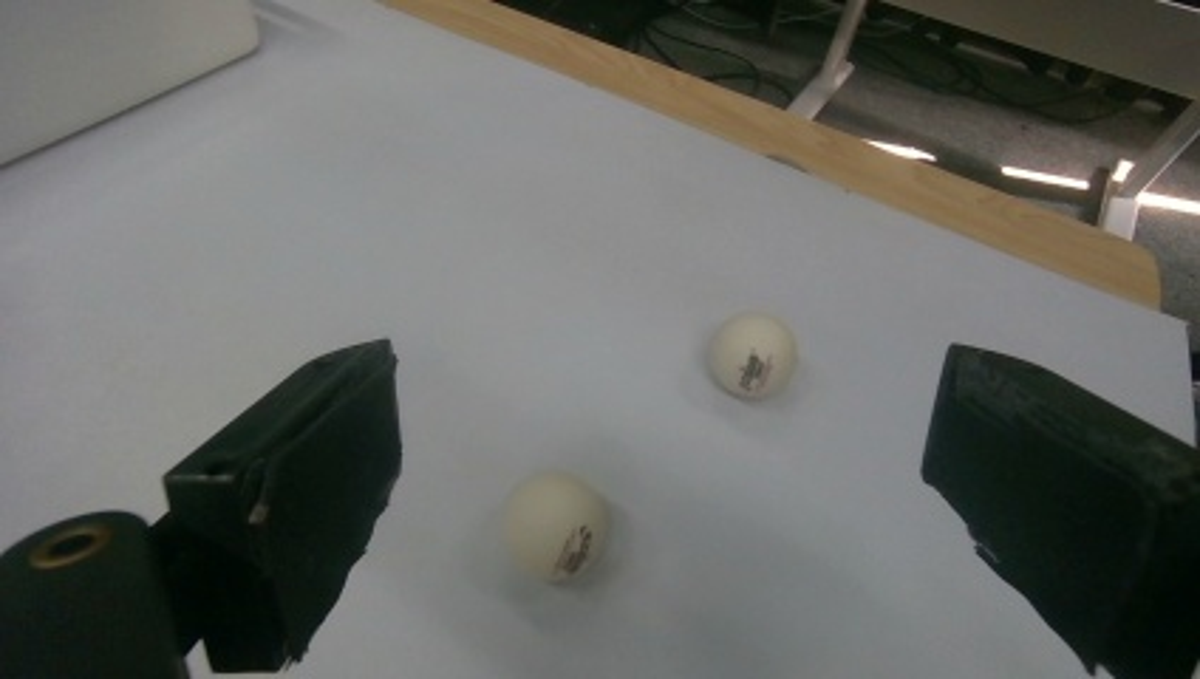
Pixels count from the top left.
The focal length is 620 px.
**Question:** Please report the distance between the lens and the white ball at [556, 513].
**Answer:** The range from the camera to the white ball at [556, 513] is 22 cm.

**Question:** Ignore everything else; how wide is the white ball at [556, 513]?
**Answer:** The white ball at [556, 513] is approximately 4 cm in width.

